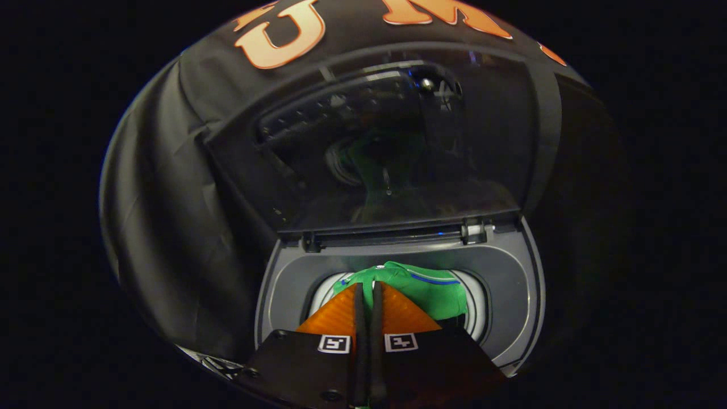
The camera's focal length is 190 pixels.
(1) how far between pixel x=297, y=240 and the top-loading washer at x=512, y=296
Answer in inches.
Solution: Approximately 12.2 in.
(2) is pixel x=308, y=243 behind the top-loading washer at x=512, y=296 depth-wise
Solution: Yep.
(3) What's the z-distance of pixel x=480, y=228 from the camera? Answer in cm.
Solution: Approximately 18.8 cm.
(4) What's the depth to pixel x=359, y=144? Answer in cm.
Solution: Approximately 15.5 cm.
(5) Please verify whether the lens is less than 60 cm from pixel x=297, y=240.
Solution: Yep.
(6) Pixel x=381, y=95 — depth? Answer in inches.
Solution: Approximately 4.6 in.
